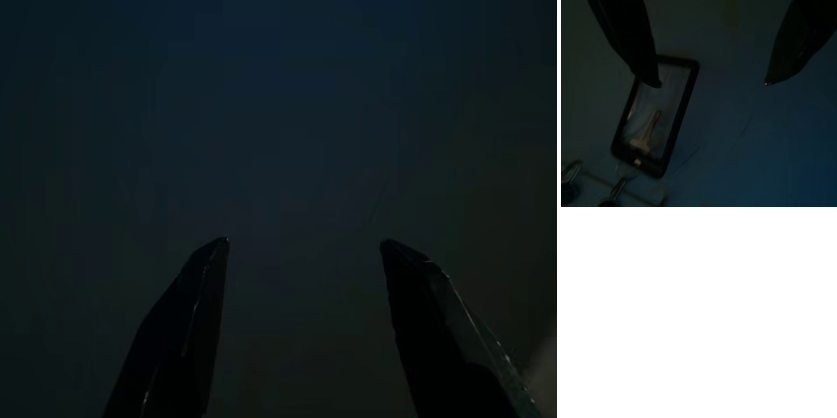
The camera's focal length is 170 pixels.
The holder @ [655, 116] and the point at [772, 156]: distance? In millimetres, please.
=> 111 mm
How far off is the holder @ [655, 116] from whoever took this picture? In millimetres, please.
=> 157 mm
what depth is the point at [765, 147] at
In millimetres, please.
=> 152 mm
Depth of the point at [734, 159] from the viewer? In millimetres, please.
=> 152 mm
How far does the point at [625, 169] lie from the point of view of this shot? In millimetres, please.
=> 153 mm
